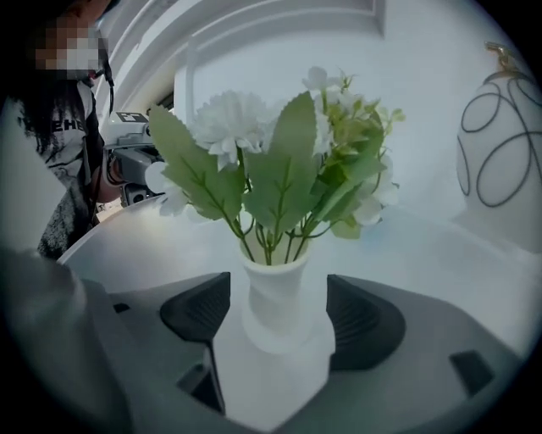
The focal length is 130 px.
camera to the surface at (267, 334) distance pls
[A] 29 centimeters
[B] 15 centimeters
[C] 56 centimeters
B
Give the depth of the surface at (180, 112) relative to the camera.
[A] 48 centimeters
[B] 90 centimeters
A
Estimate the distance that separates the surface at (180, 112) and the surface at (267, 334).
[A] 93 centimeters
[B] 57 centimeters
A
